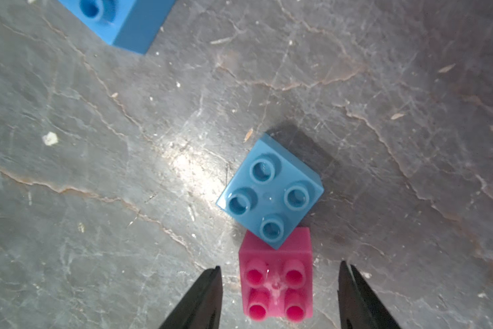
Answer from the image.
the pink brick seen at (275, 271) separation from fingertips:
0.3 in
